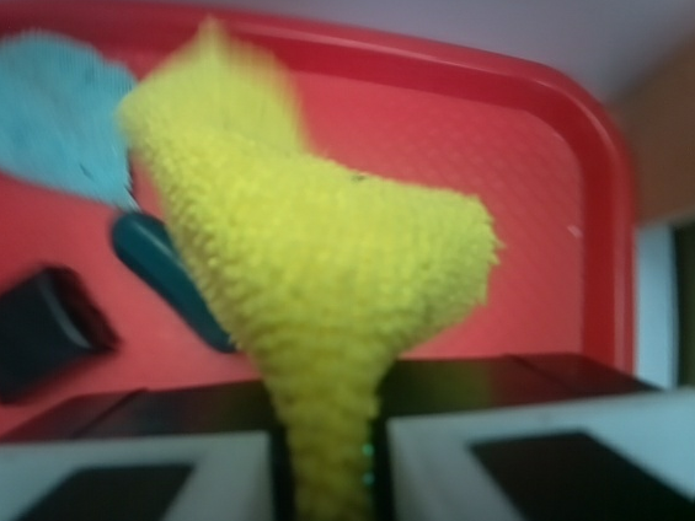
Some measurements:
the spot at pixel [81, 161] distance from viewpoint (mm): 169
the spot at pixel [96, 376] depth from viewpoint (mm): 153
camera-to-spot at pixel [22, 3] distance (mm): 171
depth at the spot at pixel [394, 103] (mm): 204
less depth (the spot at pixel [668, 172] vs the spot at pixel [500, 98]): spot at pixel [668, 172]
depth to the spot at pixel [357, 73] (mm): 200
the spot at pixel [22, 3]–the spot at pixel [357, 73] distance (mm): 166
